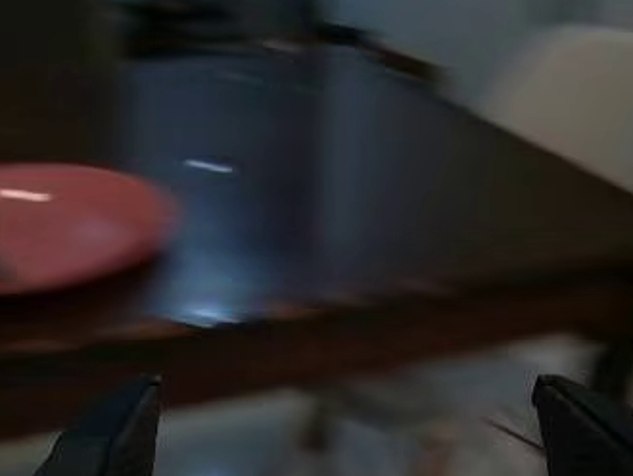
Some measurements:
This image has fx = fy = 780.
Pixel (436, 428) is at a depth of 79.6 centimeters.
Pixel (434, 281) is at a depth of 47.9 centimeters.
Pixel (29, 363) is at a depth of 38.2 centimeters.
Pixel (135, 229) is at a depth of 52.0 centimeters.
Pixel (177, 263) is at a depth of 47.5 centimeters.
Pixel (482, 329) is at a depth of 49.3 centimeters.
